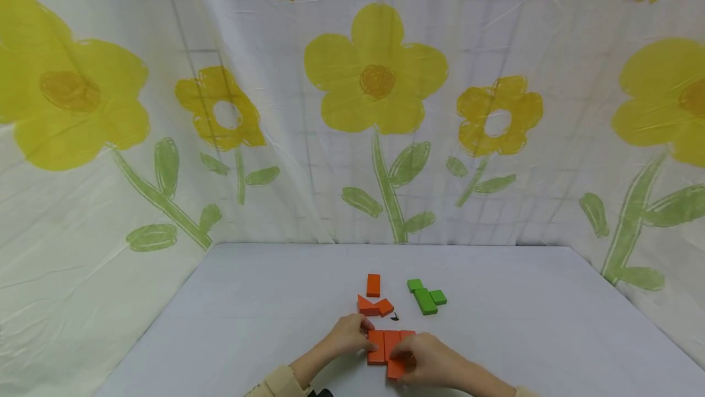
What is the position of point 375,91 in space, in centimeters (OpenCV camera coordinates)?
(3.7, -23.7, 51.8)

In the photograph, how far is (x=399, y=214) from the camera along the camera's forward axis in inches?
26.95

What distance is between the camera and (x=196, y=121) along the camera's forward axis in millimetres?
537

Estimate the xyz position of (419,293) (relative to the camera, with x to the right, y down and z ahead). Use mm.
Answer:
(137, 229, 570)

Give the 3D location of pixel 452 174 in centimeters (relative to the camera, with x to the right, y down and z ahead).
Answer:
(23.0, -6.4, 62.5)

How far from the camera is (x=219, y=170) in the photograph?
59.8 cm

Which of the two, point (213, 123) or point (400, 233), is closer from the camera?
point (213, 123)

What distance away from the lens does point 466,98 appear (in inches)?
20.83

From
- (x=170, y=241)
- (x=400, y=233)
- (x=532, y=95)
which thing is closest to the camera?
(x=532, y=95)

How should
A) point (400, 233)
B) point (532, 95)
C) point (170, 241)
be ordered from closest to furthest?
point (532, 95)
point (170, 241)
point (400, 233)

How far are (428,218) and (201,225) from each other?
0.59 metres

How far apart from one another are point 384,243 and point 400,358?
0.36 m

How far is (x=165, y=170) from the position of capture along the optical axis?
0.56m

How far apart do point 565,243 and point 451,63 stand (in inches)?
24.16

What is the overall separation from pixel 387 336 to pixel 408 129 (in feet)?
1.50

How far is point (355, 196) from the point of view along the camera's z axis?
0.65m

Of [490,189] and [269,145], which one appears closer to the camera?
[269,145]

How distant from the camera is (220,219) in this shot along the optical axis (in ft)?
2.28

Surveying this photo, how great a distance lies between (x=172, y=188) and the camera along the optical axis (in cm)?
58.2

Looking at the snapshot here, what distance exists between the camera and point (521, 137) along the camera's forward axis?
0.57 meters

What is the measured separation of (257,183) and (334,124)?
25.0 centimetres

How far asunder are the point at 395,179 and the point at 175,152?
50.1 centimetres

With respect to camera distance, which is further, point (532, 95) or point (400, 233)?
point (400, 233)
